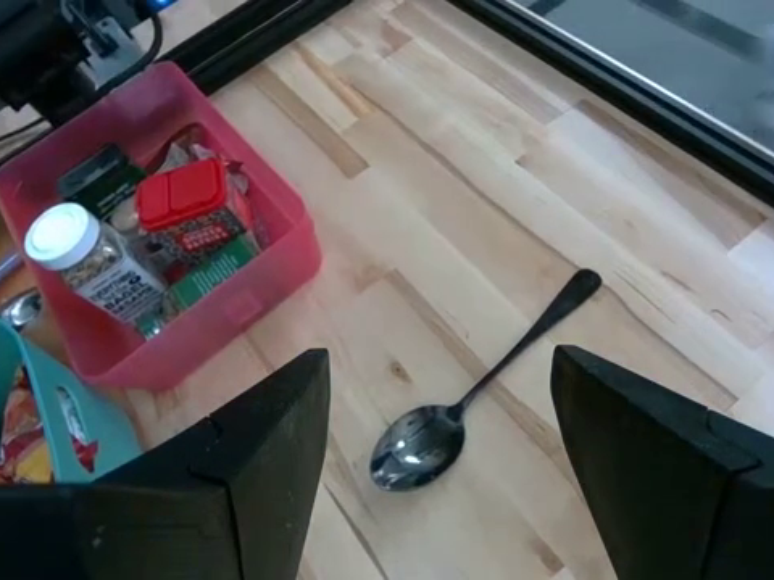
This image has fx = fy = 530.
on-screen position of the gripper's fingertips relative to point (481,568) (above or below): above
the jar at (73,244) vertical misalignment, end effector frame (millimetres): down by 36
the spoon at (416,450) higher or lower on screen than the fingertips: lower
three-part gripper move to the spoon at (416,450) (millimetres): left by 2, down by 152 and forward by 173
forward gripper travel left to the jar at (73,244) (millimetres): 227
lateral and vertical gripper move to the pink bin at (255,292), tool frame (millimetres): left by 117 and down by 82
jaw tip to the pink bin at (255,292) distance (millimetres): 298
